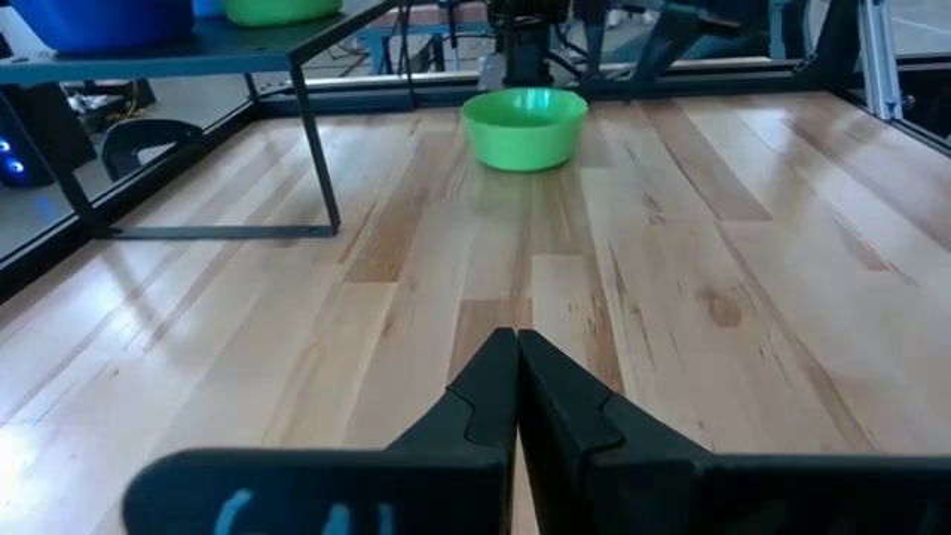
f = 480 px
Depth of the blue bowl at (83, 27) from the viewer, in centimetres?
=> 31.3 centimetres
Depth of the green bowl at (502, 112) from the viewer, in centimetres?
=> 49.7 centimetres
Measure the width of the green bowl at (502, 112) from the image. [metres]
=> 0.105 metres
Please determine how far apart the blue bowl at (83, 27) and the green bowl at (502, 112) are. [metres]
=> 0.338 metres
